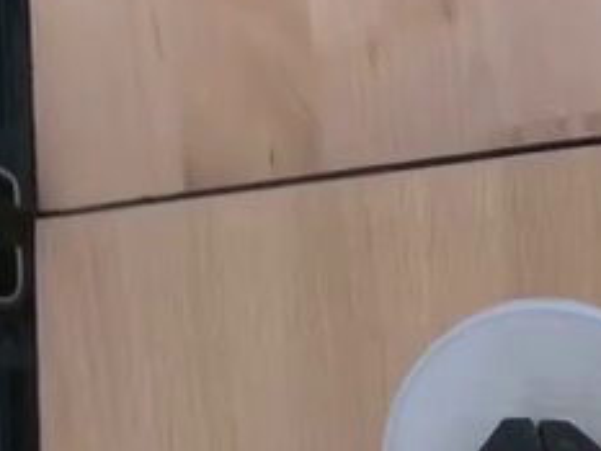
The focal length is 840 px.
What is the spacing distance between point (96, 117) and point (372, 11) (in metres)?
0.088

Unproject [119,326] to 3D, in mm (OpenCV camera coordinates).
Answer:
(-41, 24, 208)

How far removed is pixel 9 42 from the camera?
279 mm

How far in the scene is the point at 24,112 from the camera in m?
0.272

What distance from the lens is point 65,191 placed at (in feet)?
0.866

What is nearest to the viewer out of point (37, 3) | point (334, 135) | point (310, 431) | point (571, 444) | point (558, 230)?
point (571, 444)

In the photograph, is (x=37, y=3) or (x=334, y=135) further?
(x=37, y=3)

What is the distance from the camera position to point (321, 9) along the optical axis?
0.769 feet

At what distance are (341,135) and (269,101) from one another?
2.4cm

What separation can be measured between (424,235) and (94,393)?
0.303 feet

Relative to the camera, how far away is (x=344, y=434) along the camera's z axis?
0.601ft

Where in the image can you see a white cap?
[545,367]

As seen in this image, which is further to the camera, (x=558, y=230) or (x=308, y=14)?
(x=308, y=14)

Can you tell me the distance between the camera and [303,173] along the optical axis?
0.231 m

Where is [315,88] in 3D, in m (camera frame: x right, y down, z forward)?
(0.006, -0.036, 0.232)

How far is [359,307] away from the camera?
0.578 ft

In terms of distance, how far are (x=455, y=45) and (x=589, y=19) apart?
0.113ft

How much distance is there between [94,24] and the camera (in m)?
0.267
